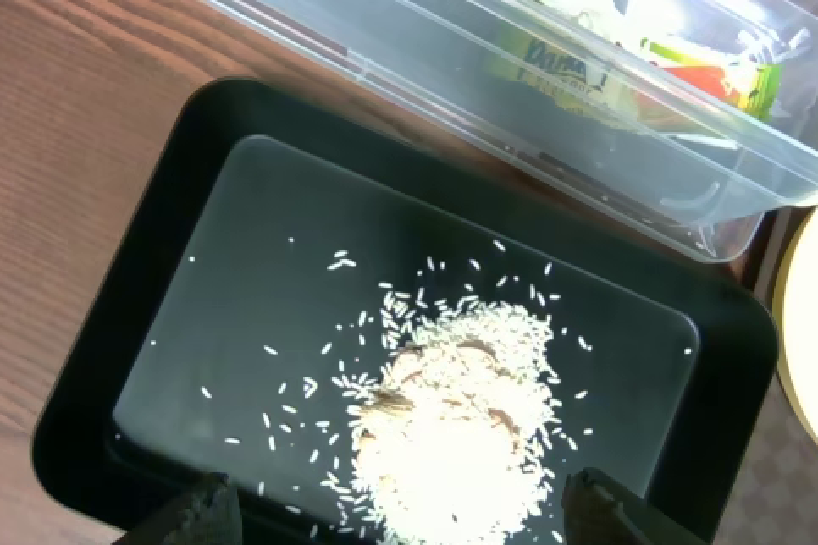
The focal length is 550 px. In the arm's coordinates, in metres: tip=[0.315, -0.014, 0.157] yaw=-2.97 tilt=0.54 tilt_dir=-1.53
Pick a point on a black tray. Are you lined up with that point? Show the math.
Black tray: at (105, 354)
Spot straight below the gripper: (366, 406)
Gap right in the image ≈ -0.119 m
Gap up in the image ≈ 0.023 m
Image right, in the arm's axes = (cos(yaw), sin(yaw)) = (cos(-2.97), sin(-2.97)) = (-0.985, -0.171)
Image up, in the arm's axes = (-sin(yaw), cos(yaw)) = (0.171, -0.985)
Move = gap right · image right + gap up · image up = -0.119 · (-0.985, -0.171) + 0.023 · (0.171, -0.985) = (0.121, -0.002) m
Target = tip + move = (0.315, -0.014) + (0.121, -0.002) = (0.436, -0.016) m
Distance to move = √(0.121² + (-0.002)²) = 0.121 m
Lined up (within 0.02 m)? 0.121 ≥ 0.02, so no
